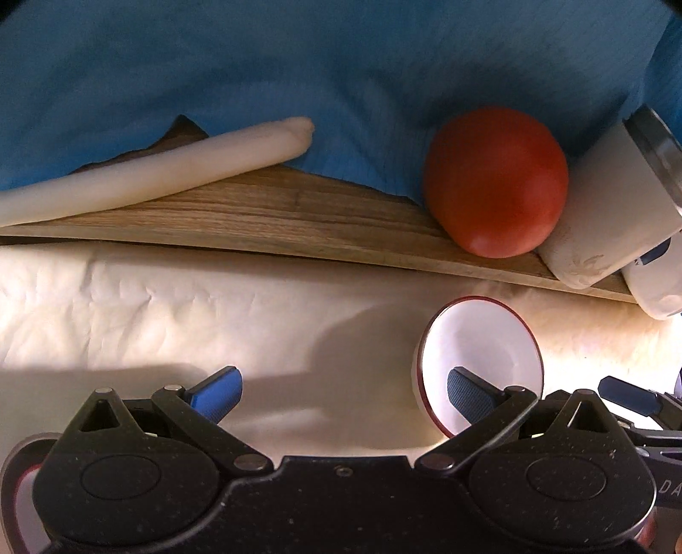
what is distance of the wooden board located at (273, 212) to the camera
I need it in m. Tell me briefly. The distance between the lens and the wooden board located at (273, 212) is 0.137m.
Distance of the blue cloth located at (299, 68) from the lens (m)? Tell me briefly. The blue cloth located at (299, 68) has a depth from the camera of 0.132m.
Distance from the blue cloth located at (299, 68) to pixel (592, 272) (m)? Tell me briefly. From pixel (592, 272) to the blue cloth located at (299, 68) it is 0.192m.
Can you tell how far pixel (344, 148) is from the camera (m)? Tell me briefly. From the lens, pixel (344, 148) is about 0.146m away.
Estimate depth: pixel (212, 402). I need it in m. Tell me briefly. The z-distance from the camera to pixel (212, 402) is 0.108m.
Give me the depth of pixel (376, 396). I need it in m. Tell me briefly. The z-distance from the camera to pixel (376, 396) is 0.173m.
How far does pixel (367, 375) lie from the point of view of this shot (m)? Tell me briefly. Relative to the camera, pixel (367, 375) sits at a depth of 0.177m.
